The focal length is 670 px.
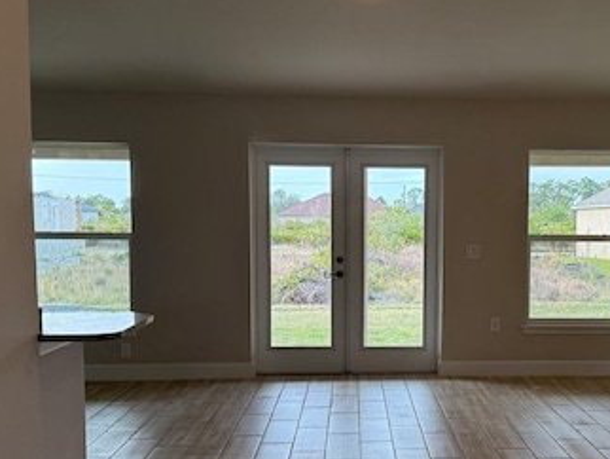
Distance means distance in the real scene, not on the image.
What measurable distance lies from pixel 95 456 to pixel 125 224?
241 centimetres

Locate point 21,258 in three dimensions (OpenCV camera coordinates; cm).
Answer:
(-98, 12, 256)

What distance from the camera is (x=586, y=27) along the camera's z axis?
440cm

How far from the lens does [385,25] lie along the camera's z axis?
4.54m

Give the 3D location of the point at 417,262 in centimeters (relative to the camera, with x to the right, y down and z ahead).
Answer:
(99, 29, 582)

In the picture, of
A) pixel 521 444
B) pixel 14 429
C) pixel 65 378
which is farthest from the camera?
pixel 521 444

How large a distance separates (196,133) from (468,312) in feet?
8.87

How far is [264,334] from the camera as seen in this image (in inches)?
233

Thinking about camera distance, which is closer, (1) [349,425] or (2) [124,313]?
(2) [124,313]

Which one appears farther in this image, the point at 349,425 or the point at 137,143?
the point at 137,143

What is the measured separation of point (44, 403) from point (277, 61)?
10.4 ft

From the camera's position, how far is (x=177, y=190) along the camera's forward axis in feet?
19.0

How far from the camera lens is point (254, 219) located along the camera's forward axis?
585 centimetres

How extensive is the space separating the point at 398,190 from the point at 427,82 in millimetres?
965

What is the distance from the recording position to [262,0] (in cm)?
435

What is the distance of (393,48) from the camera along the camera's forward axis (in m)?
4.83

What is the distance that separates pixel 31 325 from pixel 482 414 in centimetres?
293

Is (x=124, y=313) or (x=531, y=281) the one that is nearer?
(x=124, y=313)

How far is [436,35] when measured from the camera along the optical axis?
15.2ft

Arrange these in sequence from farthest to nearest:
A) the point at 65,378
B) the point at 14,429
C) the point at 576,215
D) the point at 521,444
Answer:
the point at 576,215, the point at 521,444, the point at 65,378, the point at 14,429

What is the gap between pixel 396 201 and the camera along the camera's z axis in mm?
5844

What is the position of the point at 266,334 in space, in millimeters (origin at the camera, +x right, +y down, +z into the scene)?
(-323, 923, 5914)

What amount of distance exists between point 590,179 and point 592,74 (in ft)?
3.18
